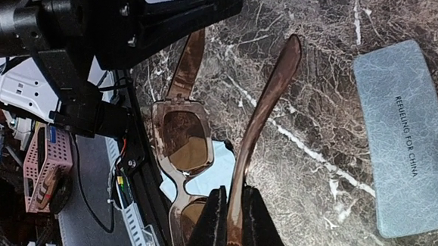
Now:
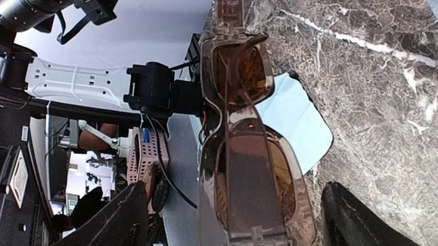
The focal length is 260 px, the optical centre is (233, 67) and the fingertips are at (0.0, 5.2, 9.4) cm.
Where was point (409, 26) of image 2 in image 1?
[345, 148]
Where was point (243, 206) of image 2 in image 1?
out of view
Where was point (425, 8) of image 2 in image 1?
[362, 139]
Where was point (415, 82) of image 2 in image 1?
[337, 192]
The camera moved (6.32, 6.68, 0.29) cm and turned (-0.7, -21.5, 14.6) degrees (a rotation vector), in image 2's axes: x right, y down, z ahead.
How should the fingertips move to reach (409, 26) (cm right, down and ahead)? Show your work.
Same point in image 1: (345, 148)
Lens distortion: too large to triangulate
Depth by eye ≈ 16.6 cm
Right of the camera ≈ 13.5 cm
Down from the camera ≈ -3.1 cm
From the fingertips = (right, down, depth) − fingertips = (13.5, -3.1, 16.6) − (0.0, 5.2, 9.4) = (13.5, -8.3, 7.2) cm
Would the fingertips close on that exact spot? no
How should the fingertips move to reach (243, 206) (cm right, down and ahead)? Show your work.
Same point in image 1: out of view, so can't triangulate
Depth by eye ≈ 7.4 cm
Right of the camera ≈ 0.3 cm
Down from the camera ≈ 4.4 cm
From the fingertips = (right, down, depth) − fingertips = (0.3, 4.4, 7.4) − (0.0, 5.2, 9.4) = (0.3, -0.8, -2.0) cm
Would the fingertips close on that exact spot? maybe
